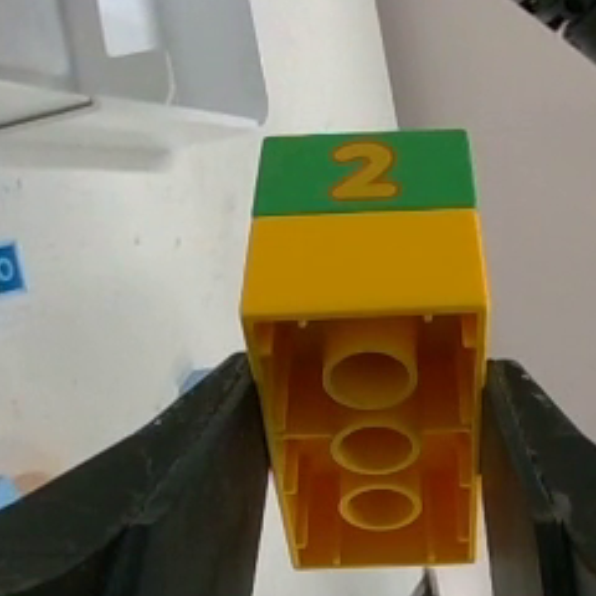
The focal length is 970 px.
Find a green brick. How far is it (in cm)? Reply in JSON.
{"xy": [363, 170], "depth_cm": 13.9}
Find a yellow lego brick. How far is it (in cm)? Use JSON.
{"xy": [363, 306], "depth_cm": 12.1}
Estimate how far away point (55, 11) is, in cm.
33.3
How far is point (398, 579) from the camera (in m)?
0.596
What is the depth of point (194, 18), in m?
0.407
